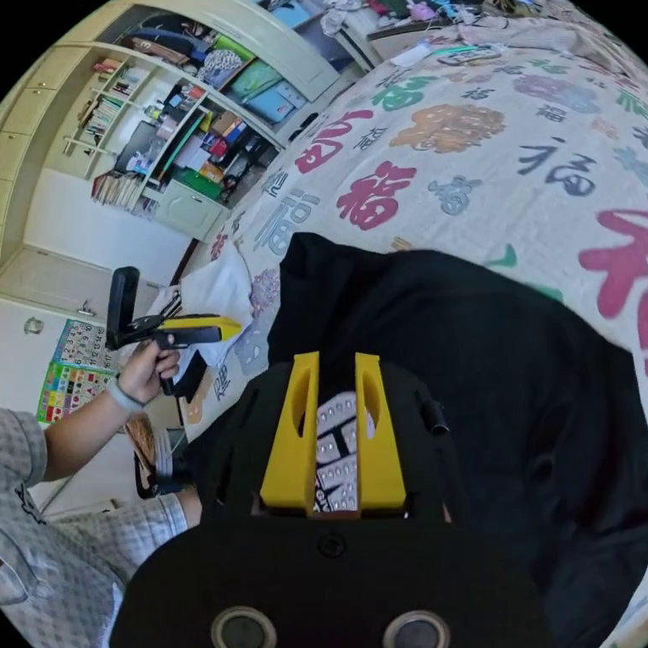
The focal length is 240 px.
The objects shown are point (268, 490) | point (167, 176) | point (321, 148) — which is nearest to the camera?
point (268, 490)

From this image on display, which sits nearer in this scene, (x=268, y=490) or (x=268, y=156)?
(x=268, y=490)

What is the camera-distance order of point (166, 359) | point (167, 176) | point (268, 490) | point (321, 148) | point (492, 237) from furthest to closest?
point (167, 176) → point (321, 148) → point (166, 359) → point (492, 237) → point (268, 490)

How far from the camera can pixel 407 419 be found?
0.076 metres

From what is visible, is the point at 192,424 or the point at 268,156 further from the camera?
the point at 268,156

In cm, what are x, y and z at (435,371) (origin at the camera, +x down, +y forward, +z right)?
(4.0, 19.3, 9.9)

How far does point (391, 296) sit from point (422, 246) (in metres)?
0.088

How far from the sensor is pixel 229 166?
6.881 ft

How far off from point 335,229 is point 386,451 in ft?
1.206

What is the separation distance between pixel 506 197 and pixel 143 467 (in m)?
1.681

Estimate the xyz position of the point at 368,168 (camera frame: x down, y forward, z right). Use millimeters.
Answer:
(-275, 373, 75)

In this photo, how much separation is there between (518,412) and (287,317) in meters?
0.291

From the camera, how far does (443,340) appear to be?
0.197 m

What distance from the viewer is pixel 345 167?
416 mm

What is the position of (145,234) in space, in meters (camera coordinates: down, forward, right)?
(-1.107, 2.237, -2.043)

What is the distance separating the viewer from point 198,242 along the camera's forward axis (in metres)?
2.692

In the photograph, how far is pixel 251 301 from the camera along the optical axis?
0.439 meters

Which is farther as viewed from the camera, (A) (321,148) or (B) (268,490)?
(A) (321,148)

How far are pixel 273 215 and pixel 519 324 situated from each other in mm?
517

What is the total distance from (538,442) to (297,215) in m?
0.506

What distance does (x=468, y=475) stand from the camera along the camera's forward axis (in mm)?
145

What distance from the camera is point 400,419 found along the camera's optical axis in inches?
3.00

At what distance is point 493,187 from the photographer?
0.758 ft
